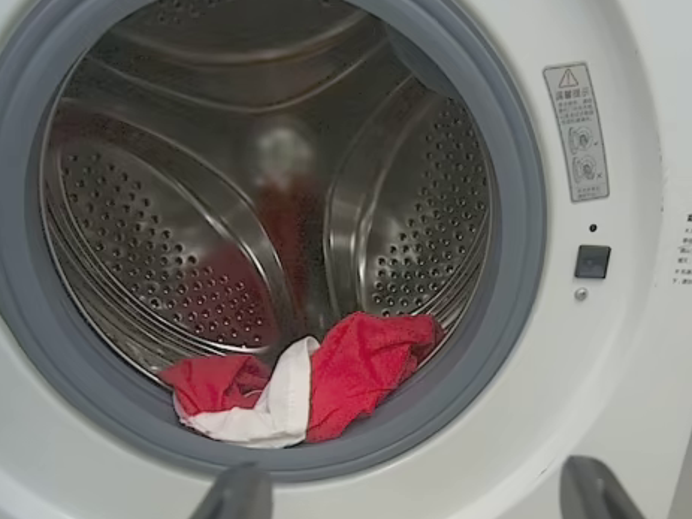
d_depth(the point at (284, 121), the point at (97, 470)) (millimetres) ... 305
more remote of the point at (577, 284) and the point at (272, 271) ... point at (272, 271)
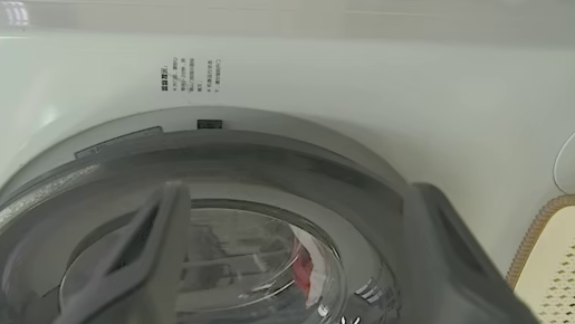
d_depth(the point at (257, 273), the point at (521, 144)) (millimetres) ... 197
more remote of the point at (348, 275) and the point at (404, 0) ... point at (348, 275)
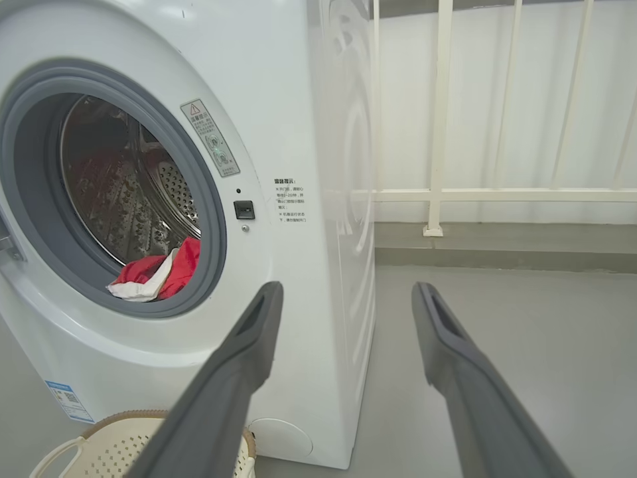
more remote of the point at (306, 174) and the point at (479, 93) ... point at (479, 93)
